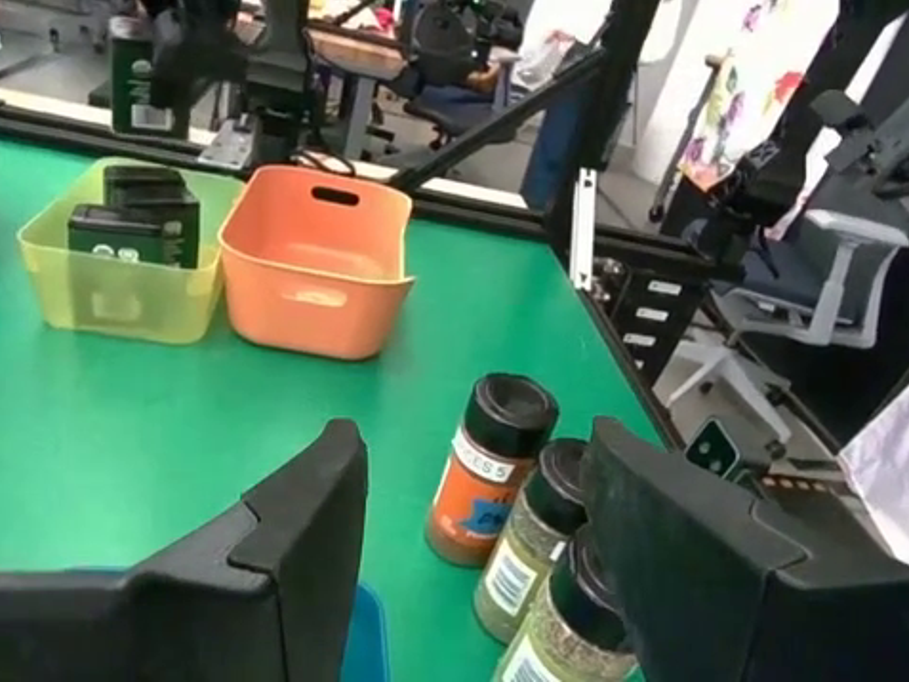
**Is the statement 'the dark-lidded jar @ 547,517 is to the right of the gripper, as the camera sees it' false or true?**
True.

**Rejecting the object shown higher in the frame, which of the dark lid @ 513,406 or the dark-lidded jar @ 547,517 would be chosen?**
The dark-lidded jar.

